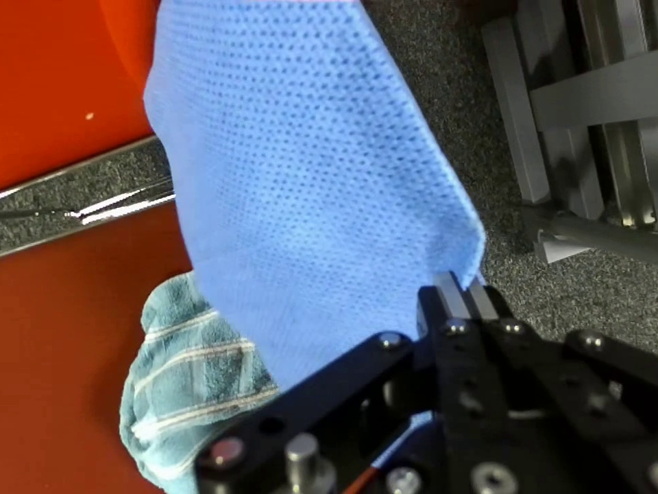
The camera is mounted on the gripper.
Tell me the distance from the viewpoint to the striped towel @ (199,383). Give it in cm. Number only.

47.7

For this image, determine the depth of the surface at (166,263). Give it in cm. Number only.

52.7

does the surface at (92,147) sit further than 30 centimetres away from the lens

yes

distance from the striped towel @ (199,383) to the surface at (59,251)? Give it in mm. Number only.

207

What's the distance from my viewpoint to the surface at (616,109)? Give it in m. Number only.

0.635

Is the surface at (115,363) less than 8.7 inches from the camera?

no

